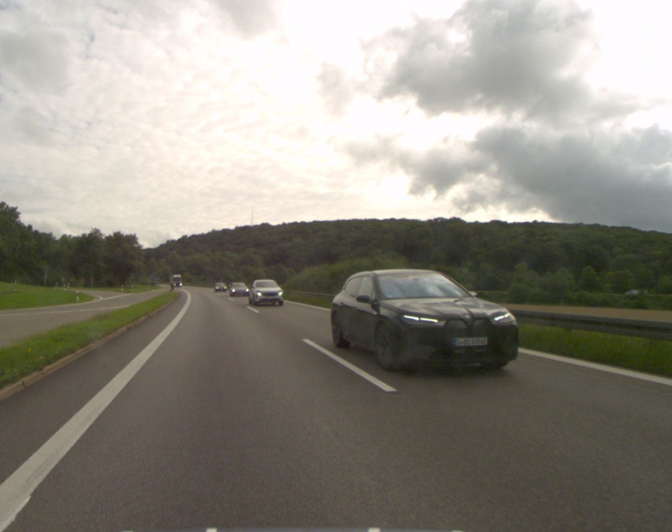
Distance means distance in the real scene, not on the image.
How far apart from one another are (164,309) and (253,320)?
10.8m

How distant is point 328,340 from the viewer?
1333 centimetres

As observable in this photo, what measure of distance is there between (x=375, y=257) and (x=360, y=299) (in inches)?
848

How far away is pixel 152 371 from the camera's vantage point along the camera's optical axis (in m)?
8.70

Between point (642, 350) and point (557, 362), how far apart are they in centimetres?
123

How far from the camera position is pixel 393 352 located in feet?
36.2

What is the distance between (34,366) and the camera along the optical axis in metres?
7.49

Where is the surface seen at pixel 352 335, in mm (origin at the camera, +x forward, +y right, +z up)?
(10326, 247, -1449)

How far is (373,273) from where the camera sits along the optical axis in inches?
1233

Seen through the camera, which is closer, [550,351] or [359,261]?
[550,351]

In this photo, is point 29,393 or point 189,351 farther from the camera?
point 189,351

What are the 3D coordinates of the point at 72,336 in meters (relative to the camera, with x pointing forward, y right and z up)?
(11.16, -6.80, -1.81)

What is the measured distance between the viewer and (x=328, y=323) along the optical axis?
11730 mm

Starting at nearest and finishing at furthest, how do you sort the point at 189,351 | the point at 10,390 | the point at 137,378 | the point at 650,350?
1. the point at 10,390
2. the point at 137,378
3. the point at 650,350
4. the point at 189,351

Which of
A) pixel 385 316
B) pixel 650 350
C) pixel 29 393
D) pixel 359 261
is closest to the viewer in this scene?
pixel 29 393

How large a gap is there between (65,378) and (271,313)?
52.5 ft

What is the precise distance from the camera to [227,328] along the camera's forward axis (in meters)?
16.8

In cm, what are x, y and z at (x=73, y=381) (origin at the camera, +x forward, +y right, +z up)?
(748, -454, -201)

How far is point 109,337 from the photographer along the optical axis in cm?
1261

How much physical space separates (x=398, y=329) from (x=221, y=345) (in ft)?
14.9

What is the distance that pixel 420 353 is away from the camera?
1109cm

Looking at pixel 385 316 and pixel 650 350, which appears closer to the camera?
pixel 650 350

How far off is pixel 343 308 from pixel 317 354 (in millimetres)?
1173
